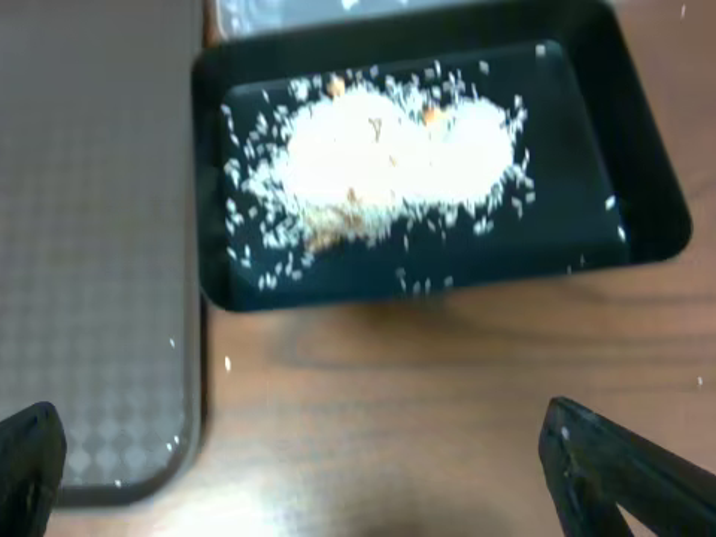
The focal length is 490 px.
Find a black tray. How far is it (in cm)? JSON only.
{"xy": [551, 45], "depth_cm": 33.4}
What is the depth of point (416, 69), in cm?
34.1
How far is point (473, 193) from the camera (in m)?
0.312
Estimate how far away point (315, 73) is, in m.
0.348
